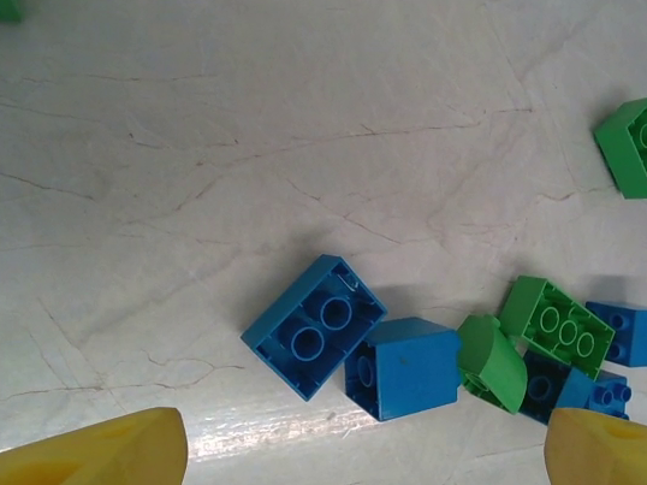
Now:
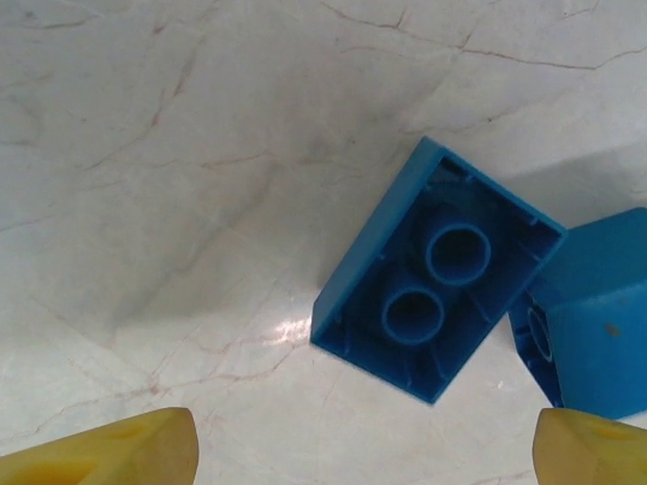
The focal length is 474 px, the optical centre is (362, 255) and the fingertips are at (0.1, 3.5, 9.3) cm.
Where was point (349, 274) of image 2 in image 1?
[281, 313]
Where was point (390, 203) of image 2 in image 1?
[303, 282]
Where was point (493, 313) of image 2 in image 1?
[347, 348]
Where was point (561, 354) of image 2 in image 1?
[380, 371]
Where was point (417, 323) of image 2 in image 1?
[308, 349]
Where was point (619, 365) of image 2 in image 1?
[405, 382]
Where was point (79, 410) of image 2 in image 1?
[26, 399]
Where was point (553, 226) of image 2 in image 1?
[381, 307]
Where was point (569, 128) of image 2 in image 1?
[387, 268]
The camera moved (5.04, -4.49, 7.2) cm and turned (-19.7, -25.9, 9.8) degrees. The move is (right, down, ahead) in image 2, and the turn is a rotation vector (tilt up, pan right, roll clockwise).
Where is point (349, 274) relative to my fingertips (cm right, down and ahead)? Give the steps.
Same point in image 1: (281, 313)
Lens distortion: small
Without the rotation = (281, 313) rotated by (19.7, 25.9, -9.8) degrees = (498, 139)
Parallax in x = 498 − 349 = 149 px
Pixels from centre = 498 − 362 = 136 px
Depth = (focal length × move right − pixels from centre × move ahead) / parallax = (474 × 5.04 − 136 × 7.2) / 149 = (2388.96 − 979.2) / 149 = 1409.76 / 149 = 9.5 cm
Right of the camera = (x − centre x) × depth / focal length = (349 − 362) × 9.5 / 474 = -0.3 cm
Down from the camera = (y − centre y) × depth / focal length = (274 − 255) × 9.5 / 474 = 0.4 cm
Offset = (right, down, depth) − fingertips = (-0.3, 0.4, 9.5) − (0.1, 3.5, 9.3) = (-0.4, -3.1, 0.2) cm
Is that point where the fingertips would close? no
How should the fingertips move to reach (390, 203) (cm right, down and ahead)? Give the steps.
Same point in image 1: (303, 282)
Lens distortion: small
Without the rotation = (303, 282) rotated by (19.7, 25.9, -9.8) degrees = (517, 101)
Parallax in x = 517 − 390 = 127 px
Pixels from centre = 517 − 362 = 155 px
Depth = (focal length × move right − pixels from centre × move ahead) / parallax = (474 × 5.04 − 155 × 7.2) / 127 = (2388.96 − 1116) / 127 = 1272.96 / 127 = 10.0 cm
Right of the camera = (x − centre x) × depth / focal length = (390 − 362) × 10.0 / 474 = 0.6 cm
Down from the camera = (y − centre y) × depth / focal length = (203 − 255) × 10.0 / 474 = -1.1 cm
Offset = (right, down, depth) − fingertips = (0.6, -1.1, 10.0) − (0.1, 3.5, 9.3) = (0.5, -4.6, 0.7) cm
Is that point where the fingertips would close? no
